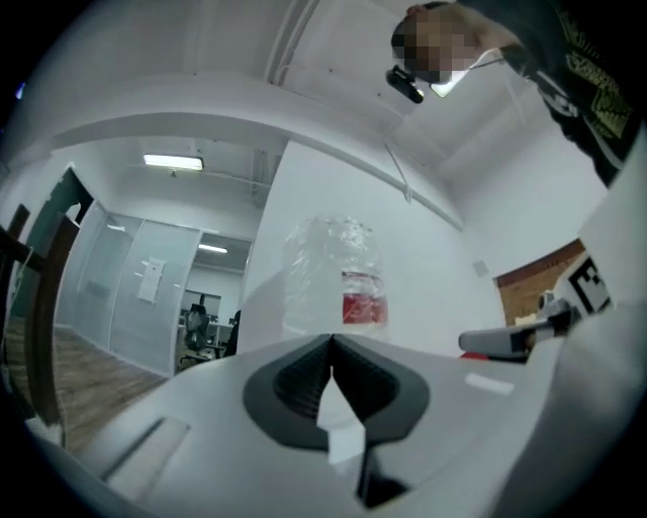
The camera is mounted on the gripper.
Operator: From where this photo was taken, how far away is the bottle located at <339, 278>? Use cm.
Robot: 28.3cm
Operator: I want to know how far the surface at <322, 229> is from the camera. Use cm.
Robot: 33.0cm
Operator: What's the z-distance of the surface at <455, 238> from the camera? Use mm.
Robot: 1420mm
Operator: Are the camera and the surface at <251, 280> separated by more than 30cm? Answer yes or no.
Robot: yes
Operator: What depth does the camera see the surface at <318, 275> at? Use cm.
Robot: 29.2cm
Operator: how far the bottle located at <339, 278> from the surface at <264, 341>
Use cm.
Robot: 31.6cm
